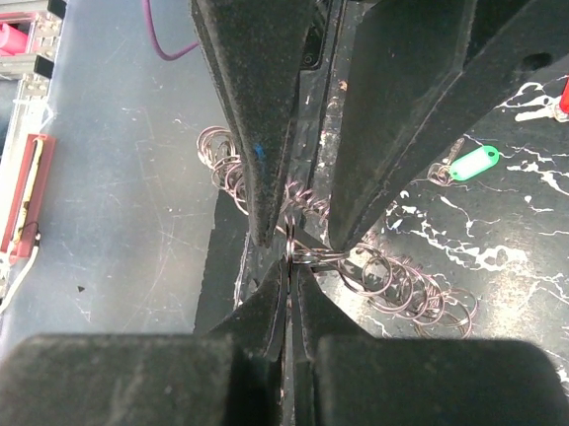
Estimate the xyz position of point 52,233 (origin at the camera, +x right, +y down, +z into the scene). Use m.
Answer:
(-0.372, 0.033, 0.626)

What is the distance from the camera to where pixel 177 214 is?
530 mm

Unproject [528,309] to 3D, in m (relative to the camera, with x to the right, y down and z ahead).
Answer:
(0.230, 0.090, 0.353)

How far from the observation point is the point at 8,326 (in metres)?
0.645

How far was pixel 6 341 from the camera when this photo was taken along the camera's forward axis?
2.111ft

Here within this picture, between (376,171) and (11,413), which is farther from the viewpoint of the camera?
(376,171)

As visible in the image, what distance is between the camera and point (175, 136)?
0.548 metres

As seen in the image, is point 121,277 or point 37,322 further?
point 37,322

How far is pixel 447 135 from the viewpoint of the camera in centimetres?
8.9

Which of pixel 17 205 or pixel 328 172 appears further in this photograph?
pixel 17 205

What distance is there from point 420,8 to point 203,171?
1.530 feet

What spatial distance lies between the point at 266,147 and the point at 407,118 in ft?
0.105

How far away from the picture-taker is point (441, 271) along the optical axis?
1.273ft

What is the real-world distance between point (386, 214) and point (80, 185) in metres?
0.476

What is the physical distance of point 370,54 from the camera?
0.320ft

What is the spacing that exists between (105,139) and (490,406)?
2.158ft

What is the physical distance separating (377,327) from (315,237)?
0.395 ft

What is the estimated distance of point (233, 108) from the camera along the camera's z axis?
0.080 meters

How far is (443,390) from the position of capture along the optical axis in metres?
0.030

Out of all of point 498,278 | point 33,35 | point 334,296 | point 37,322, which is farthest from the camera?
point 33,35

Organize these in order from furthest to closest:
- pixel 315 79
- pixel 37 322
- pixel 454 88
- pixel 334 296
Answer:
pixel 37 322 > pixel 315 79 > pixel 334 296 > pixel 454 88

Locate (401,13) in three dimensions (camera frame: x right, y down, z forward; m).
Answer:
(0.025, -0.043, 0.082)

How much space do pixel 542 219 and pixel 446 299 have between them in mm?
118
